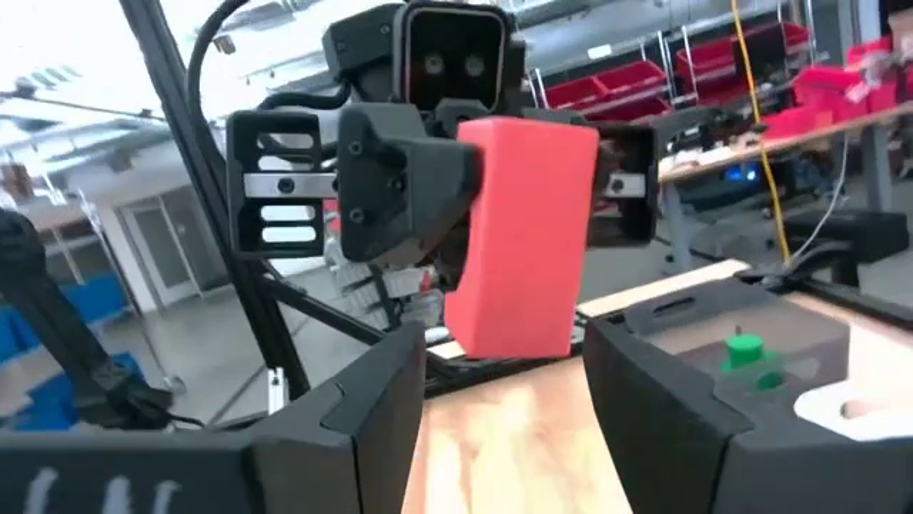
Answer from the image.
the move, not forward, that aims the claw at the block? Tell me briefly. -> Go 0.005 m to the right and 0.016 m up.
What is the remaining forward travel for the fingers to reach the block? Tell me briefly. -> The block is 0.012 m ahead.
